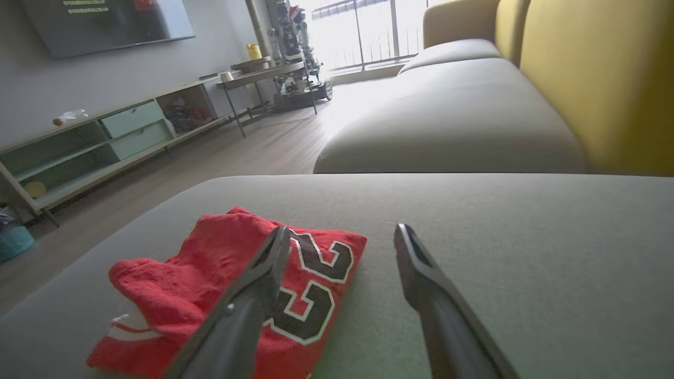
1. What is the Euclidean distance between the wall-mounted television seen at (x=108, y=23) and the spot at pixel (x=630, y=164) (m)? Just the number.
3.036
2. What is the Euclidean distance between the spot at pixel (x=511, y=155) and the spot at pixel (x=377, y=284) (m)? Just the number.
0.426
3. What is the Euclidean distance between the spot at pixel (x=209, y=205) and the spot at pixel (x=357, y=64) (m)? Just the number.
3.805
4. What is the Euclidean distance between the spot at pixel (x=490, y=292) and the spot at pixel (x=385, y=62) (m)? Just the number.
3.892
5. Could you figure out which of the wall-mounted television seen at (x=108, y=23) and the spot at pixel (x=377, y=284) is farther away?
wall-mounted television seen at (x=108, y=23)
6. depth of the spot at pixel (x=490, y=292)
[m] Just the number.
0.199
